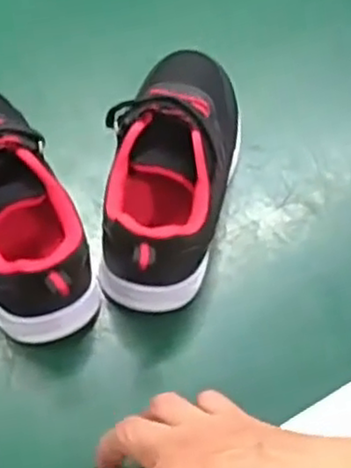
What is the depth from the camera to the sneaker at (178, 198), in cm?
45.7
